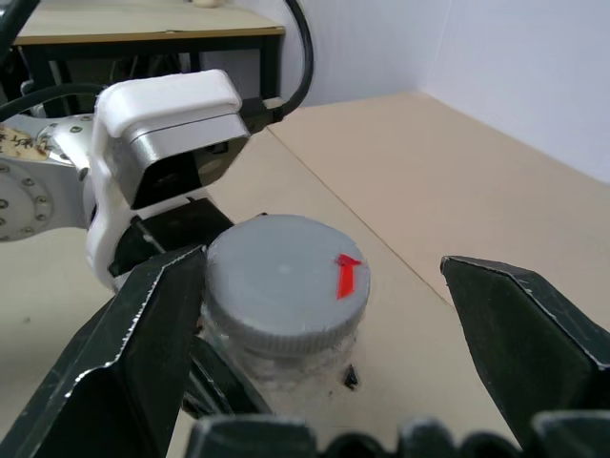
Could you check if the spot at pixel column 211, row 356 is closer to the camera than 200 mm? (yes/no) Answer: yes
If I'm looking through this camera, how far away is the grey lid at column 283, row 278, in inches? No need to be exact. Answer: 4 in
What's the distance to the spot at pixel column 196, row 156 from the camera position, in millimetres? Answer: 123 mm
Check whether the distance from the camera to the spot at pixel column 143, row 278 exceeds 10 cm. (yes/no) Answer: no
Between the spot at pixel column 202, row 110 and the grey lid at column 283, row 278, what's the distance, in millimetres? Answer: 61 mm
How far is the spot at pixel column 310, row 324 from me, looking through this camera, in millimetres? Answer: 91 mm
